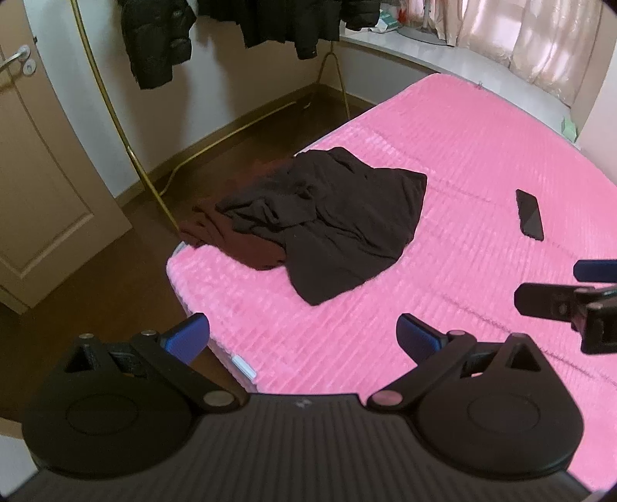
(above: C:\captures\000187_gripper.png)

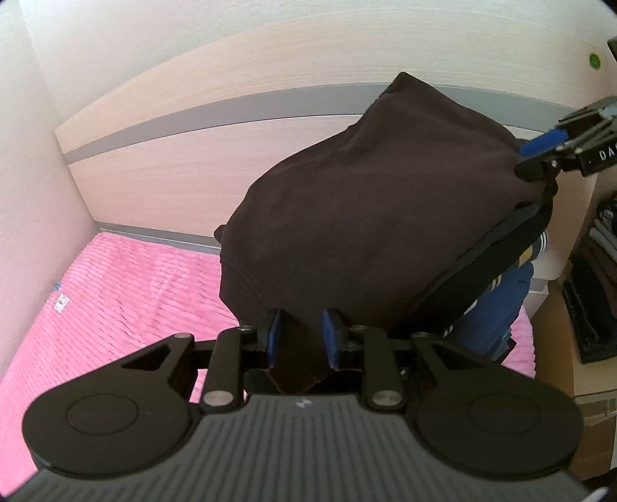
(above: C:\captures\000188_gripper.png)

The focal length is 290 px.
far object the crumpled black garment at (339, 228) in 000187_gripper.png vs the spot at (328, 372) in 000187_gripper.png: crumpled black garment at (339, 228) in 000187_gripper.png
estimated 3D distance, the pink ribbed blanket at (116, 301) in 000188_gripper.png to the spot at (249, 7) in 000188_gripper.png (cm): 72.4
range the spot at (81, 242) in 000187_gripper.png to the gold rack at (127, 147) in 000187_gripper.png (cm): 57.2
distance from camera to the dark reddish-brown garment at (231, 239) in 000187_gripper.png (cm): 57.2
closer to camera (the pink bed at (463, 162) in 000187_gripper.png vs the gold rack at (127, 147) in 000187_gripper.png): pink bed
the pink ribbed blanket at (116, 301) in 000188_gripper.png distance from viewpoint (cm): 64.0
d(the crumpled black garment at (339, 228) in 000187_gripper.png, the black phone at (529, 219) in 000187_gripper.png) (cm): 55.2
